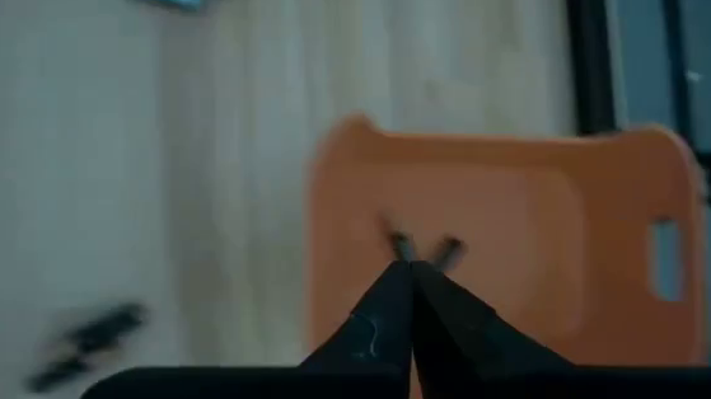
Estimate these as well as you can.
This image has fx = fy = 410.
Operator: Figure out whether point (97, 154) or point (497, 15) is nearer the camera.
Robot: point (97, 154)
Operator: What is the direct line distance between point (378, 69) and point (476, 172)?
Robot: 9.3 centimeters
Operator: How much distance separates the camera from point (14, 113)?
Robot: 23.3 centimeters
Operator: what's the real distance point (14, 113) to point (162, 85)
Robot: 7.9 centimeters
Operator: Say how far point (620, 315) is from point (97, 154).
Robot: 32.2 centimeters
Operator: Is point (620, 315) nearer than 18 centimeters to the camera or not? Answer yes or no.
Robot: no
